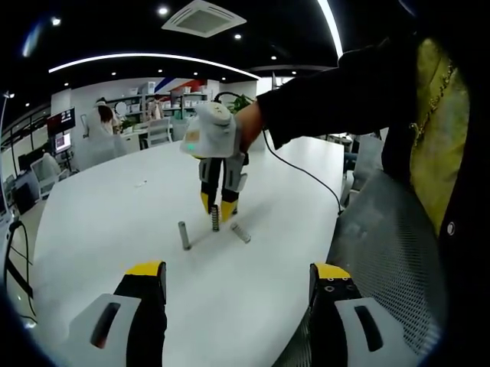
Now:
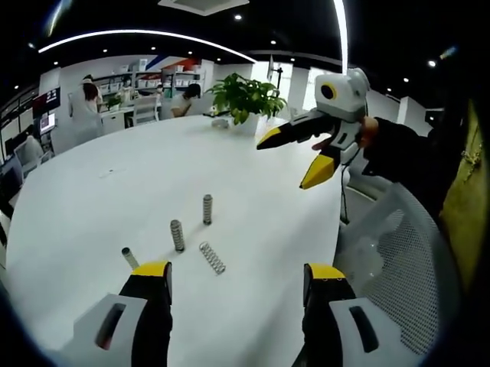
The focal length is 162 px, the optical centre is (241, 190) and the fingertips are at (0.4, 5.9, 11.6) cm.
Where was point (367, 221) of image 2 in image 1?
[353, 209]
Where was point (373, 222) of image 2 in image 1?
[358, 210]
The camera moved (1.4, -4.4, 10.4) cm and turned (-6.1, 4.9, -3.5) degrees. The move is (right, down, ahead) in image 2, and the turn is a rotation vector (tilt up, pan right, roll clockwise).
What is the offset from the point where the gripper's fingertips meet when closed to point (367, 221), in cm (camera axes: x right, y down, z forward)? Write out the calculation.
In image 1: (353, 209)
Lens distortion: too large to triangulate
Depth: about 23.3 cm
Right of the camera: about 23.9 cm
Down from the camera: about 5.9 cm
Offset = (right, down, depth) - fingertips = (23.9, 5.9, 23.3) - (0.4, 5.9, 11.6) = (23.5, 0.0, 11.7) cm
Between the fingers? no
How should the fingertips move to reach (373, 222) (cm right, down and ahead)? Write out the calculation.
In image 1: (358, 210)
Lens distortion: too large to triangulate
Depth: about 21.9 cm
Right of the camera: about 24.1 cm
Down from the camera: about 5.9 cm
Offset = (right, down, depth) - fingertips = (24.1, 5.9, 21.9) - (0.4, 5.9, 11.6) = (23.7, 0.0, 10.3) cm
Between the fingers? no
